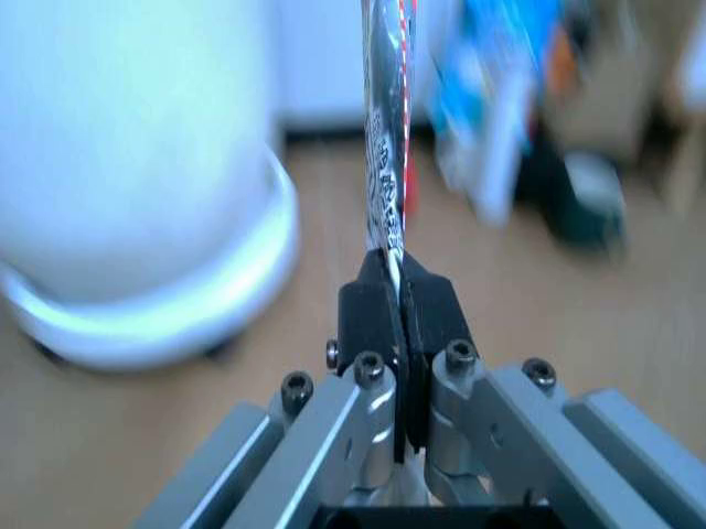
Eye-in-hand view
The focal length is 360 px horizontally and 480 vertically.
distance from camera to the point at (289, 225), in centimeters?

52.1 centimeters, roughly.

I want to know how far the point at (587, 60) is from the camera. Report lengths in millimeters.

I'd say 713 millimeters.

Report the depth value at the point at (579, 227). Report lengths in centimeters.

I'd say 60.4 centimeters.

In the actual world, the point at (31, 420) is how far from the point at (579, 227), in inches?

Around 33.0 inches.

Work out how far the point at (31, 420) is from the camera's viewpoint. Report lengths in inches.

17.6 inches from the camera.

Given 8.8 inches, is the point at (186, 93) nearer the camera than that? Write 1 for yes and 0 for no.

0

